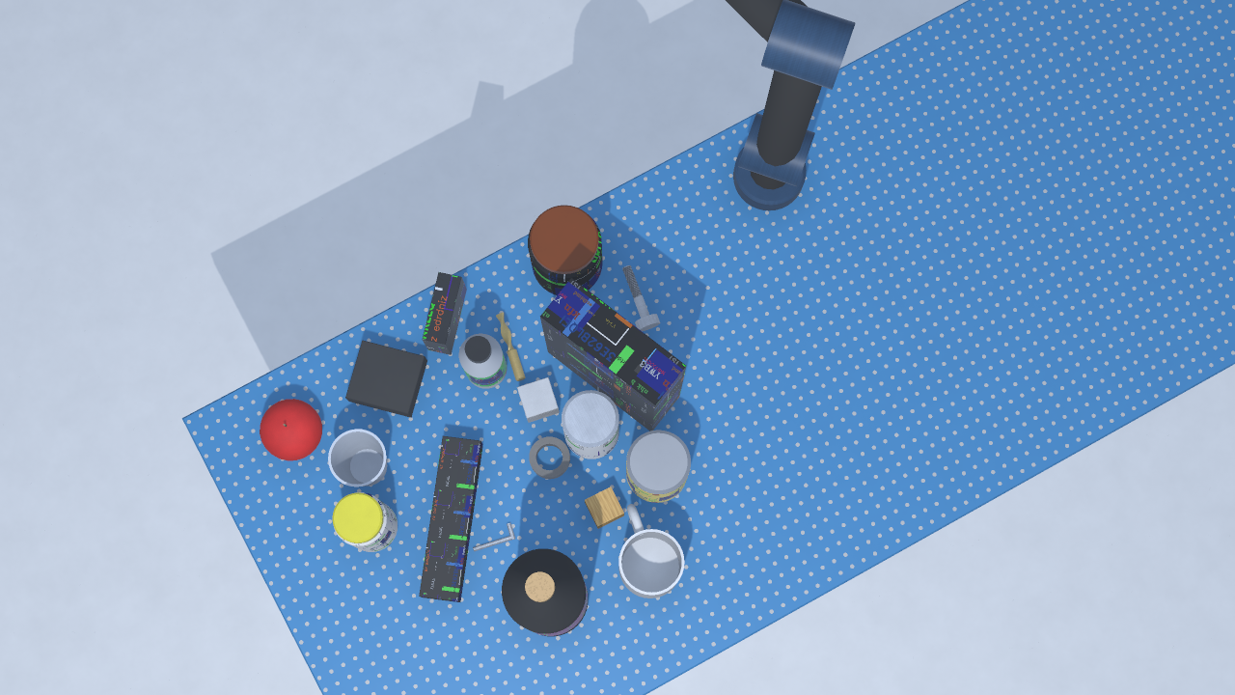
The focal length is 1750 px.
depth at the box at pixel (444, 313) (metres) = 2.07
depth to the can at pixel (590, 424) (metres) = 2.00
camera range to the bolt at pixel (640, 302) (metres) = 2.13
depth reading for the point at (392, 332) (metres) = 2.14
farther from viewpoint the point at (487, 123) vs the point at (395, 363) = point at (487, 123)
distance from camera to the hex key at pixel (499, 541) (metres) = 2.09
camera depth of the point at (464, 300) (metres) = 2.15
